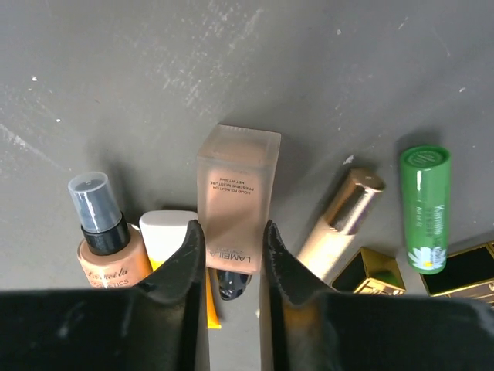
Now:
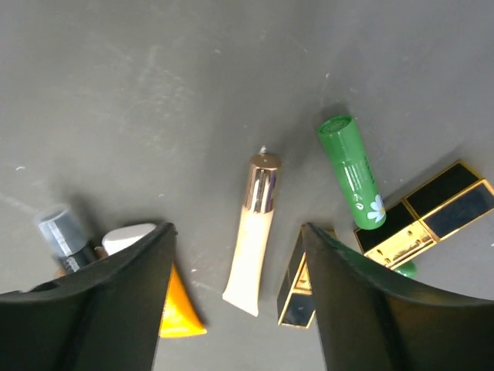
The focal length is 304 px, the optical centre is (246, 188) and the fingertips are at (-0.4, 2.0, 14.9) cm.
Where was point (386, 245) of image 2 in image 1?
[457, 292]
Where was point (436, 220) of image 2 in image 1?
out of view
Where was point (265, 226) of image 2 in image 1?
[342, 248]
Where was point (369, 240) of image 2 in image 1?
[437, 284]
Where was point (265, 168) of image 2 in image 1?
[367, 187]
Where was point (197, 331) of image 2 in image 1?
[214, 325]
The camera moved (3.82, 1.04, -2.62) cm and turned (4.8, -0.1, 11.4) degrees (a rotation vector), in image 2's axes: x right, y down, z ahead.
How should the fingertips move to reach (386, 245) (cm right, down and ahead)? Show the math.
In image 1: (457, 292)
Lens distortion: small
Corrected for the turn = (457, 292) rotated by (-4.8, 0.1, -11.4) degrees = (483, 276)
Shift in x = 483 - 386 = 97 px
Pixels from centre = 483 - 246 = 237 px
Depth = (focal length × move right - pixels from centre × move ahead) / shift = (304 × 3.82 - 237 × (-2.62)) / 97 = (1161.28 - (-620.94)) / 97 = 1782.22 / 97 = 18.4 cm
Right of the camera = (x - centre x) × depth / focal length = (386 - 246) × 18.4 / 304 = 8.5 cm
Down from the camera = (y - centre y) × depth / focal length = (245 - 188) × 18.4 / 304 = 3.4 cm
From the fingertips = (right, down, depth) - fingertips = (8.5, 3.4, 18.4) - (-0.4, 2.0, 14.9) = (8.9, 1.4, 3.5) cm
Between the fingers? no
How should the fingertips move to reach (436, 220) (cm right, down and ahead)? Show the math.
In image 1: out of view, so can't triangulate
Depth by eye ≈ 16.7 cm
Right of the camera ≈ 10.6 cm
Down from the camera ≈ 1.8 cm
From the fingertips = (right, down, depth) - fingertips = (10.6, 1.8, 16.7) - (-0.4, 2.0, 14.9) = (11.0, -0.2, 1.8) cm
Between the fingers? no
